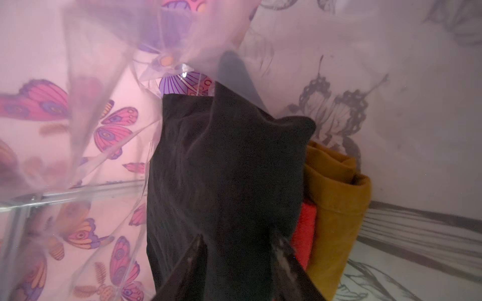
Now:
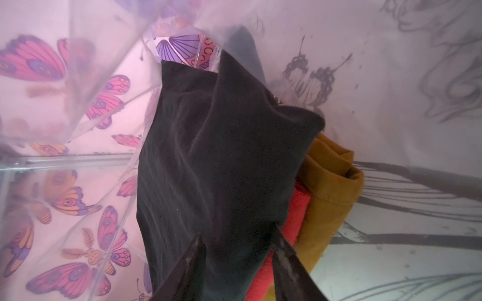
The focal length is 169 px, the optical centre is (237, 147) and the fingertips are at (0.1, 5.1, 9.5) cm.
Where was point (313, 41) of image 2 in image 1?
[336, 61]
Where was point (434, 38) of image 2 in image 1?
out of view
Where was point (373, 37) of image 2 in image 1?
[414, 51]
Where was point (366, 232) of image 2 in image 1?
out of view
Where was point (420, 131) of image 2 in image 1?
out of view
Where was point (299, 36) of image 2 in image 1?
[316, 56]
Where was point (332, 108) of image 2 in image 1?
[366, 137]
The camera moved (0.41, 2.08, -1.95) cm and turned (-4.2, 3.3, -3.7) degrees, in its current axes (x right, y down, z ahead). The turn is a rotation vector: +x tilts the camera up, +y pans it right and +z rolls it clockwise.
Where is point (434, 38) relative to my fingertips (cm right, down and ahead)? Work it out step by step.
Same point in image 1: out of view, so can't triangulate
Depth ~ 9.1 cm
Right of the camera ~ 10.7 cm
Down from the camera ~ -5.5 cm
Offset = (right, down, depth) - fingertips = (10.7, -5.5, 9.1) - (0.1, 5.1, 9.5) = (10.6, -10.6, -0.4) cm
Would the fingertips close on that exact spot? no
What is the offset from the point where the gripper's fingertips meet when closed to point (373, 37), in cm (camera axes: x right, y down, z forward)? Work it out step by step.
Same point in image 1: (414, 51)
Lens distortion: small
Without the rotation = (414, 51) rotated by (4.2, -3.3, 3.7) degrees = (407, 52)
Parallax in x = 407 - 373 = 34 px
Pixels from centre = 407 - 237 = 170 px
Depth = (focal length * move right - pixels from centre * move ahead) / parallax = (169 * 0.41 - 170 * (-1.95)) / 34 = (69.29 - (-331.5)) / 34 = 400.79 / 34 = 11.8 cm
Right of the camera ~ 9.6 cm
Down from the camera ~ -7.2 cm
Offset = (right, down, depth) - fingertips = (9.6, -7.2, 11.8) - (0.1, 5.1, 9.5) = (9.5, -12.3, 2.3) cm
Would the fingertips close on that exact spot? no
